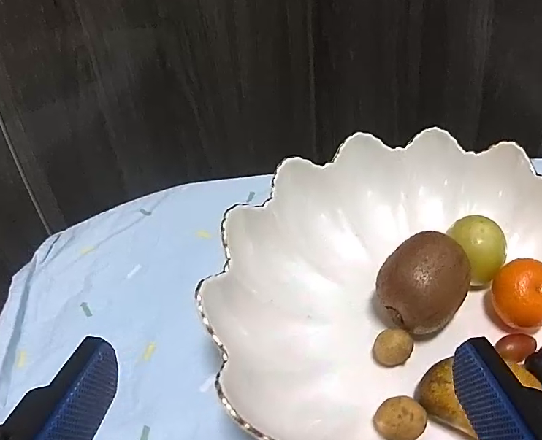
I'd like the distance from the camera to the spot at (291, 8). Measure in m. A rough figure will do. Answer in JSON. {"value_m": 0.57}
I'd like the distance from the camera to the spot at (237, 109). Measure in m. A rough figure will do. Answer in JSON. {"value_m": 0.59}
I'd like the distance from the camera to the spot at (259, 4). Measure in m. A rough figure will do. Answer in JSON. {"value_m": 0.54}
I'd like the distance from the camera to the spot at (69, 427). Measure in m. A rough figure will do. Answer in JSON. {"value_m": 0.08}
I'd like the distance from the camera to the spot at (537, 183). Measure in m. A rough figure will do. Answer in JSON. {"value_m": 0.30}
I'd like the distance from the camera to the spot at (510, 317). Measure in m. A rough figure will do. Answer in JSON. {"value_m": 0.25}
